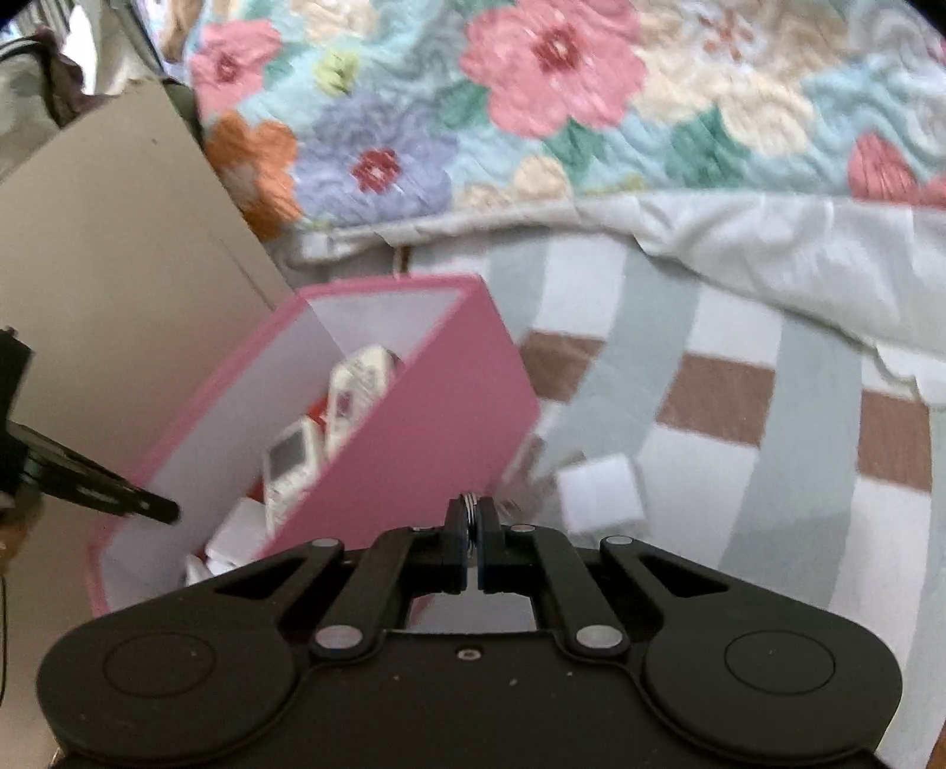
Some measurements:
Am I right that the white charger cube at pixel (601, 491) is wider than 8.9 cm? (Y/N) N.
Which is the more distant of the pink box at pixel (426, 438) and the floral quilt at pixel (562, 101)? floral quilt
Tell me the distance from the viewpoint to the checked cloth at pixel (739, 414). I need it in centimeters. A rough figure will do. 22
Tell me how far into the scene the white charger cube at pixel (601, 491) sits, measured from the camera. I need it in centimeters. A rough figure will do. 21
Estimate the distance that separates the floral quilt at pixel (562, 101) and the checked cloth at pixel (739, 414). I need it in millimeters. 249
